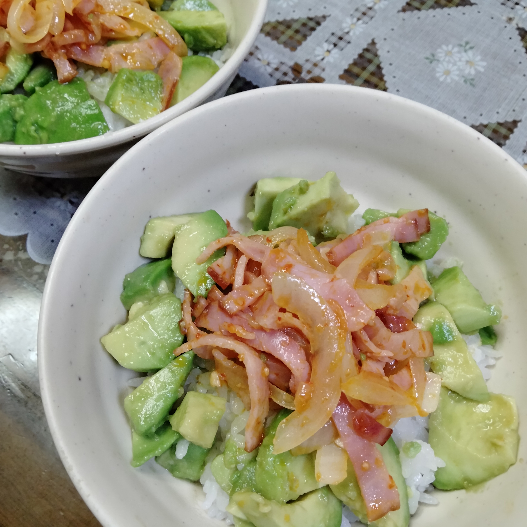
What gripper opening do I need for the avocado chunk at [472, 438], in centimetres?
About 3.3cm across.
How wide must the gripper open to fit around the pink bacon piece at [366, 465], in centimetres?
Just about 0.9cm.
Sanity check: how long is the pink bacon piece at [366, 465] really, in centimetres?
Maybe 3.8cm.
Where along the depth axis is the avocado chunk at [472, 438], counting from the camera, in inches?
About 9.5in from the camera.
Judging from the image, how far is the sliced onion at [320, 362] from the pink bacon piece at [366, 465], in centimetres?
It's about 3.5cm.
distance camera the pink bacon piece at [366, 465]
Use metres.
It's roughly 0.225m from the lens.
